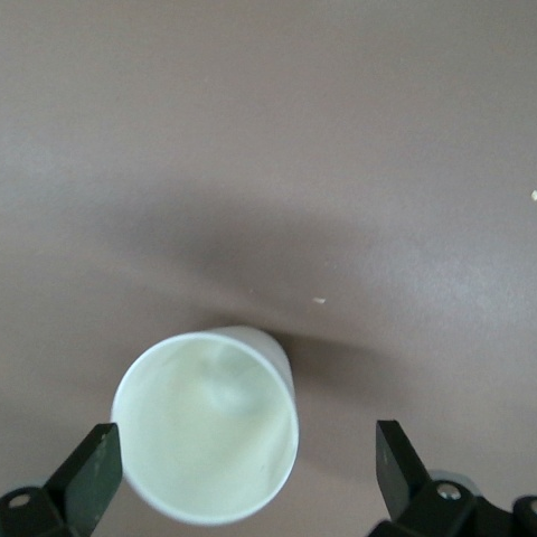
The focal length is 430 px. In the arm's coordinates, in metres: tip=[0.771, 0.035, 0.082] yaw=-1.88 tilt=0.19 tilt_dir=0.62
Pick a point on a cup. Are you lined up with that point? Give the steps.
Cup: at (206, 441)
Going straight down, the gripper lands at: (279, 373)
Gap right in the image ≈ -0.034 m
Gap up in the image ≈ -0.026 m
Image right, in the arm's axes = (cos(yaw), sin(yaw)) = (cos(-1.88), sin(-1.88)) = (-0.304, -0.953)
Image up, in the arm's axes = (-sin(yaw), cos(yaw)) = (0.953, -0.304)
Move = gap right * image right + gap up * image up = -0.034 * (-0.304, -0.953) + (-0.026) * (0.953, -0.304) = (-0.014, 0.040) m
New position = tip + move = (0.771, 0.035) + (-0.014, 0.040) = (0.757, 0.075) m
Length of the move = sqrt((-0.014)^2 + 0.040^2) = 0.042 m
Lined up (within 0.02 m)? 0.042 >= 0.02, so no
